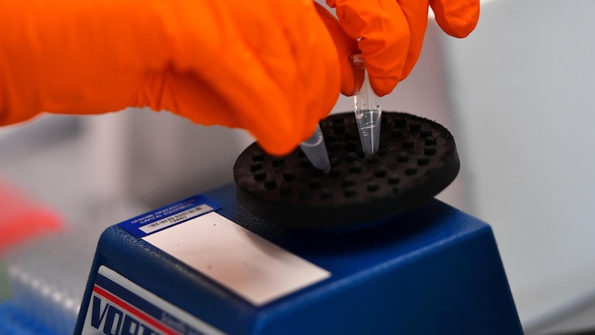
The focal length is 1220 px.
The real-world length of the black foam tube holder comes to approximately 0.073 meters.
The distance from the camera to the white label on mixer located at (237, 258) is 0.401 meters.
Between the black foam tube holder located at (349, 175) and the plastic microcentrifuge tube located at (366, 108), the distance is 0.029 meters.
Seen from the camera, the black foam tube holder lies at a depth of 0.401 meters.
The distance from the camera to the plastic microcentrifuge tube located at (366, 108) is 0.420 meters.
